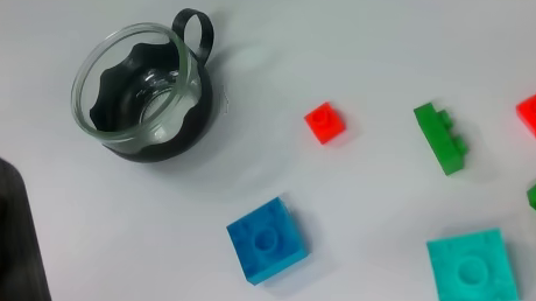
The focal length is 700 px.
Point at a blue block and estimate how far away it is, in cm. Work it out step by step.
Position in the image: (268, 243)
Opposite edges: (238, 257), (295, 224)
Span in the image = sqrt((295 - 238)**2 + (257 - 224)**2) = 66 px
True span ~ 3.2 cm
Distance = focal length * true span / span in the image = 700 * 3.2 / 66 = 33.9 cm
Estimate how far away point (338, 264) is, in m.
0.338
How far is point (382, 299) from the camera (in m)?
0.321
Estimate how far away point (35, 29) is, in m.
0.534
